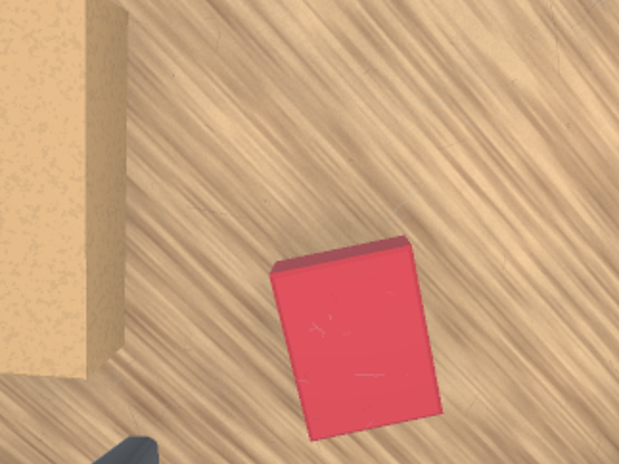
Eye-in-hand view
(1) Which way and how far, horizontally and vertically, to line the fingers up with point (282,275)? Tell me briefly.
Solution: About 4 centimeters to the left and 2 centimeters up.
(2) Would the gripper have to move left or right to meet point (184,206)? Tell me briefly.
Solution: Left, judging by the image.
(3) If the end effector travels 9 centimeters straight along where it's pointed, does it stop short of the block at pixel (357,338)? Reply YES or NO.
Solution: NO
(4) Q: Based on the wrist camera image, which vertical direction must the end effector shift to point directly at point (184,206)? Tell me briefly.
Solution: Should be up.
